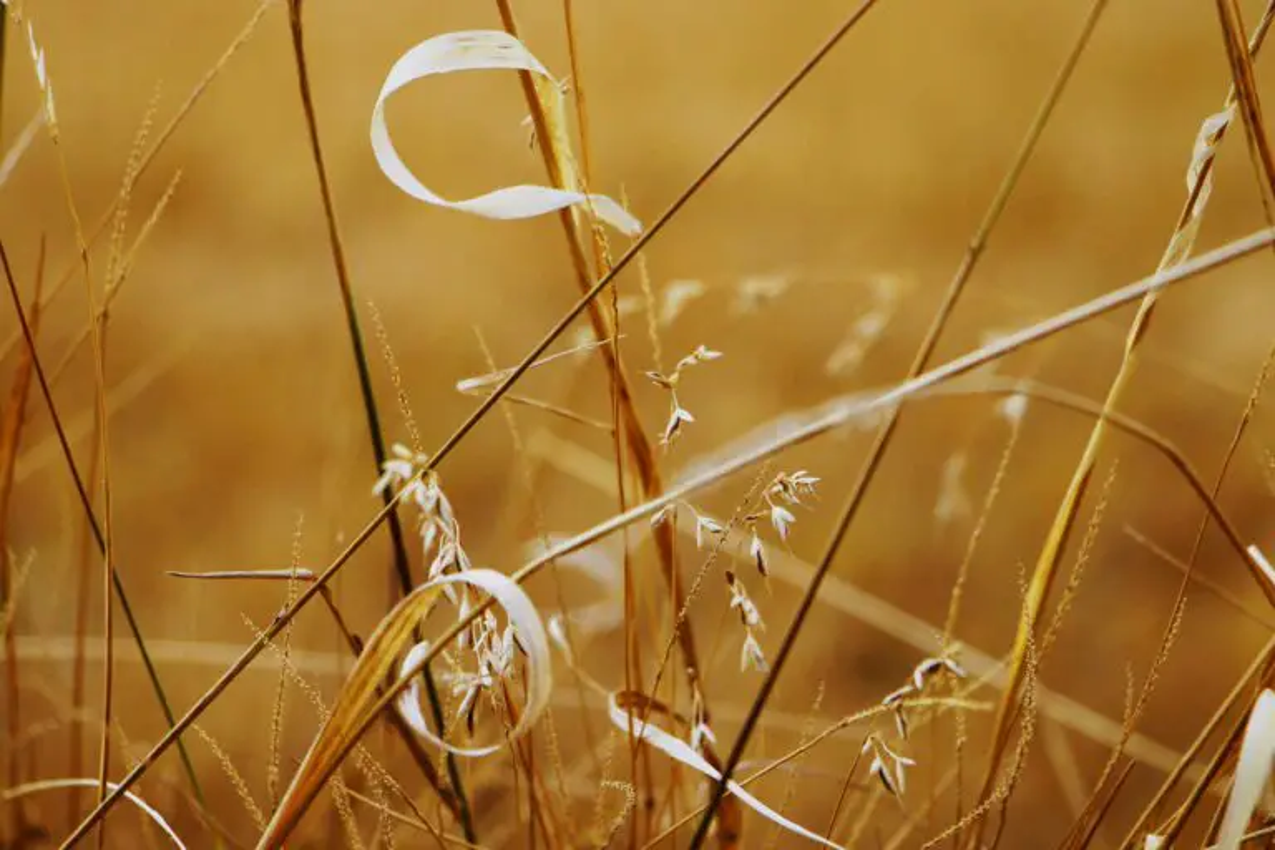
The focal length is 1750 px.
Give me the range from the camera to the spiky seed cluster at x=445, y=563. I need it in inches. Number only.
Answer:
14.7
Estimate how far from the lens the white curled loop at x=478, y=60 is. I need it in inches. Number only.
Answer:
14.2
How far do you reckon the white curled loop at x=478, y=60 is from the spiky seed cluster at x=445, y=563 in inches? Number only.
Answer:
4.2
